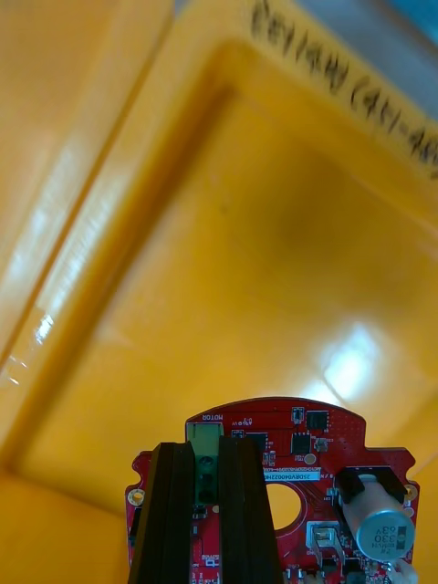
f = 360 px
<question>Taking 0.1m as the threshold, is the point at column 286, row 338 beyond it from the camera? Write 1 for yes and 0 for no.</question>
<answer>1</answer>
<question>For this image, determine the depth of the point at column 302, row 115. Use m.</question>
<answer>0.154m</answer>
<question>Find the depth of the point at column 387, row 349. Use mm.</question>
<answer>227mm</answer>
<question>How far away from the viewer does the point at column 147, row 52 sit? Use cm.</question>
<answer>11.2cm</answer>
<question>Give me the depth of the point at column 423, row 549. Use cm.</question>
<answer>25.7cm</answer>
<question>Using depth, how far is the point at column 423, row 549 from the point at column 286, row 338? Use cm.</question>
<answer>19.5cm</answer>
